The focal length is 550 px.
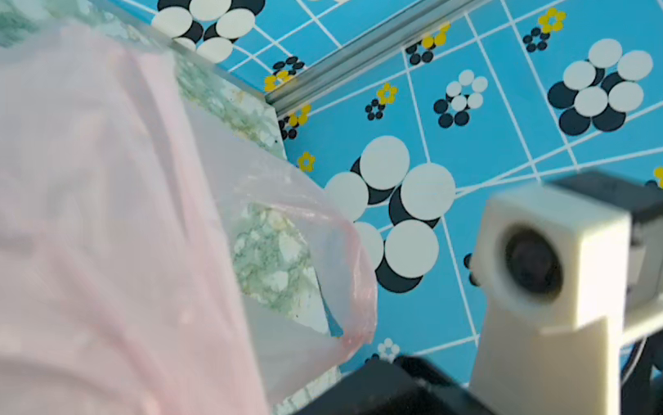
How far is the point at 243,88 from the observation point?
0.856 m

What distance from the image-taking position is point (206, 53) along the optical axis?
2.521ft

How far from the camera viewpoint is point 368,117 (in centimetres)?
87.7

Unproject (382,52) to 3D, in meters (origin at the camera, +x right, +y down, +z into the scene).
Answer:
(0.069, -0.221, 0.865)

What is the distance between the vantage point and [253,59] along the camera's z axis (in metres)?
0.821

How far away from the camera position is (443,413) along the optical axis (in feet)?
0.640

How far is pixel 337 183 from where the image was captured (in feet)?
2.900

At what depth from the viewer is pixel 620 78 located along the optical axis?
29.32 inches

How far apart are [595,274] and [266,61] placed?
2.418ft

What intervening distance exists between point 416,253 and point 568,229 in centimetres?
67.2

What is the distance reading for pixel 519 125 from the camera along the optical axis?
30.90 inches

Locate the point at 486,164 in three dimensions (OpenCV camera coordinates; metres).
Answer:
(0.201, -0.054, 0.796)

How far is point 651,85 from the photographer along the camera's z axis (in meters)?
0.731

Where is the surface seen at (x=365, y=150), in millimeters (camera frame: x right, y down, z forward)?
(45, -84, 874)
